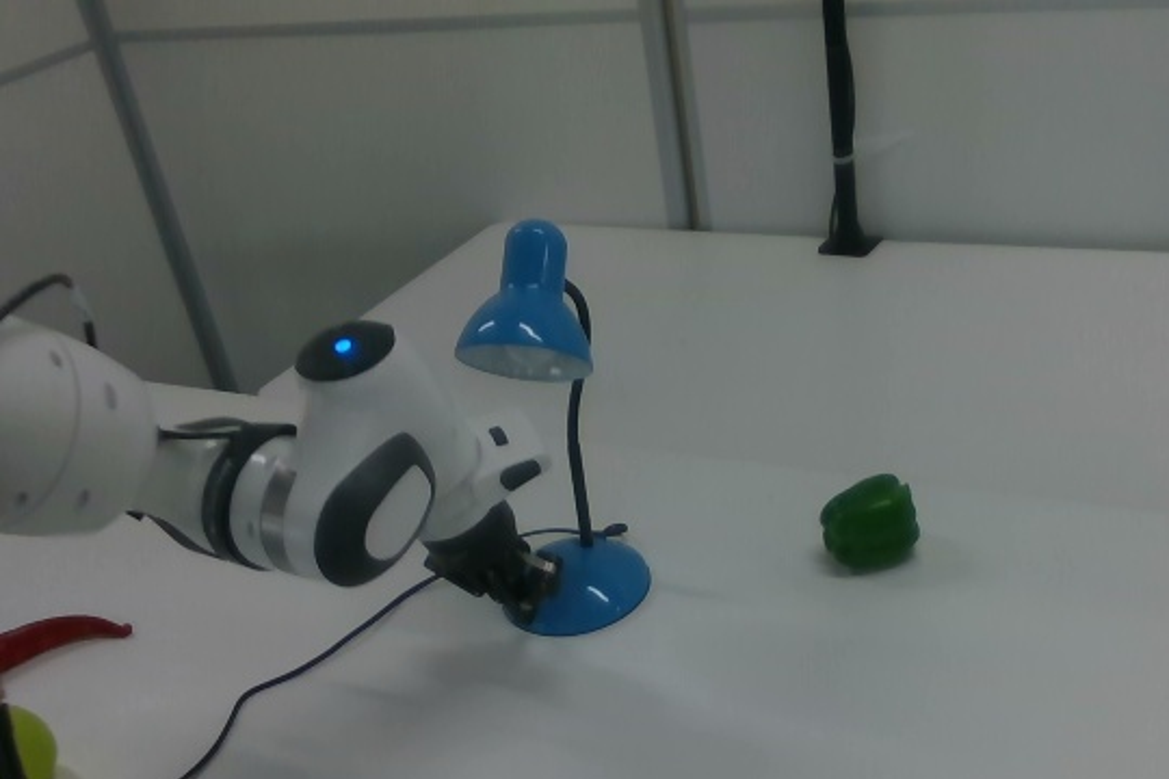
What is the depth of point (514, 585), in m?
1.107
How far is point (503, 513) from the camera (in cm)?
104.0
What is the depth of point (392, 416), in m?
0.893
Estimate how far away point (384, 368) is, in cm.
87.8
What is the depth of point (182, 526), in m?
0.902
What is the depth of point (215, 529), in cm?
89.7
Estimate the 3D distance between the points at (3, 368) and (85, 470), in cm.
6.5
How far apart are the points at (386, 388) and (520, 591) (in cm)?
29.0
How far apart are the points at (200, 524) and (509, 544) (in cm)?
24.5
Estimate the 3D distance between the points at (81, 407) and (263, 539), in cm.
23.5
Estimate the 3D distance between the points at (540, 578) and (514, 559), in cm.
2.9
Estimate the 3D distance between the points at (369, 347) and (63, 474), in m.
0.263
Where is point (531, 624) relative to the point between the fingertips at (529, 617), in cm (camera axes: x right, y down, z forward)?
0.3, 0.5, -1.1
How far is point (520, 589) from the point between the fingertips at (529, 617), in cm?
5.2
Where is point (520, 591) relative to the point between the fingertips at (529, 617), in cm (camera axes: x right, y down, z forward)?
-0.2, -2.6, -4.6
